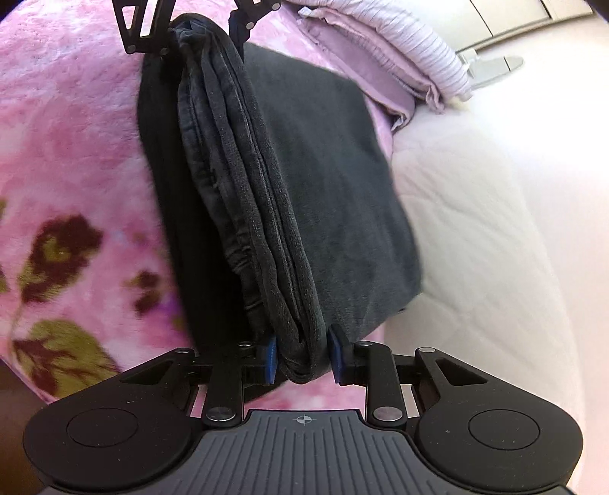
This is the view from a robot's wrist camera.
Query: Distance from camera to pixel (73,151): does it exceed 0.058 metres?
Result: yep
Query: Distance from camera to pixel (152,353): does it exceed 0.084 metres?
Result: yep
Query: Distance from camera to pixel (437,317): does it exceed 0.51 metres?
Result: nope
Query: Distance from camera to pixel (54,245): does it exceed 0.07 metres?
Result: yep
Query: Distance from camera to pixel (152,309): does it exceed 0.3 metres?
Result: nope
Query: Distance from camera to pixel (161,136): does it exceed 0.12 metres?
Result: yep
